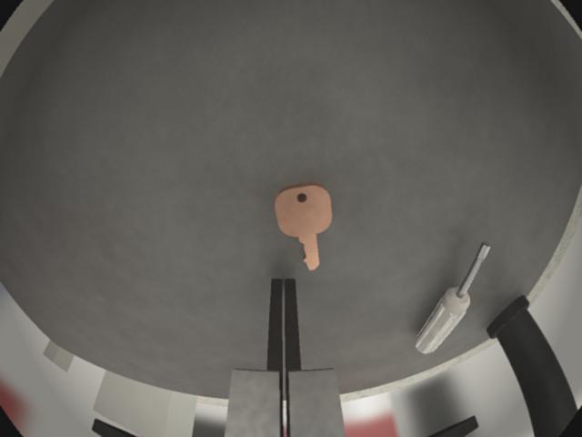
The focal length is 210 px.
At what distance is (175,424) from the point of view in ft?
2.79

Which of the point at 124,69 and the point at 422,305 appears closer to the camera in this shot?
the point at 124,69

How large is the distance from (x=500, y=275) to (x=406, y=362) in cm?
16.5

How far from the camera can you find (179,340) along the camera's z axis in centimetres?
15.2

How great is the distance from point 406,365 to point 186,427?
5.962 ft

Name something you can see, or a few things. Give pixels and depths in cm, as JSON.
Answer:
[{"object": "screwdriver", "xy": [449, 309], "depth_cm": 11.5}, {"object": "key", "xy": [305, 216], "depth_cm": 8.7}]

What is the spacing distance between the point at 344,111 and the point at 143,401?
1939 mm

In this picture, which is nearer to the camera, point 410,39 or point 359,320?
point 410,39

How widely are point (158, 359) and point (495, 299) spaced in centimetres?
40.6

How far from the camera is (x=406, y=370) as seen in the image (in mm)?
233

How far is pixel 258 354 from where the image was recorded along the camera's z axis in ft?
0.53

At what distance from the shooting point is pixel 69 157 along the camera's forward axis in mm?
67

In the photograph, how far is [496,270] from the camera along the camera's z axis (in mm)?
128

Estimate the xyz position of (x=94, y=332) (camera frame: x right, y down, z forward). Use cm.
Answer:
(-26.2, 15.2, 17.0)

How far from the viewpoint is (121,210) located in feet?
0.28

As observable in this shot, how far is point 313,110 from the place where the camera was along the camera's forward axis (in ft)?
0.23

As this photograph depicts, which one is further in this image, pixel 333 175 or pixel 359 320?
pixel 359 320

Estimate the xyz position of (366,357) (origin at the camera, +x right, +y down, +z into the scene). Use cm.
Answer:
(7.7, 14.2, 17.9)
